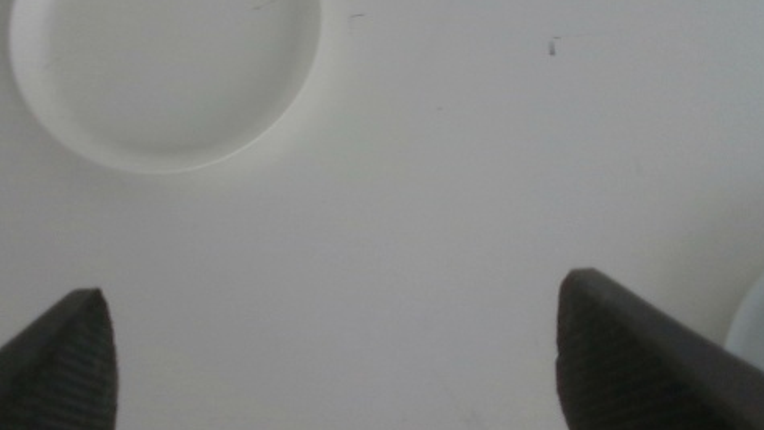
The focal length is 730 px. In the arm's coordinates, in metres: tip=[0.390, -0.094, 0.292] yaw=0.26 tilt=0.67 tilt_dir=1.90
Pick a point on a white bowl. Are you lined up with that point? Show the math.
White bowl: at (164, 18)
Spot straight below the gripper: (365, 361)
Error right in the picture ≈ -0.114 m
Error up in the picture ≈ 0.203 m
Picture right, in the arm's axes = (cos(yaw), sin(yaw)) = (cos(0.26), sin(0.26)) = (0.966, 0.257)
Picture up, in the arm's axes = (-sin(yaw), cos(yaw)) = (-0.257, 0.966)
Move = error right × picture right + error up × picture up = -0.114 × (0.966, 0.257) + 0.203 × (-0.257, 0.966) = (-0.162, 0.167) m
New position = tip + move = (0.390, -0.094) + (-0.162, 0.167) = (0.228, 0.073) m
Distance to move = √((-0.162)² + 0.167²) = 0.233 m
Lined up (within 0.02 m)? 0.233 ≥ 0.02, so no
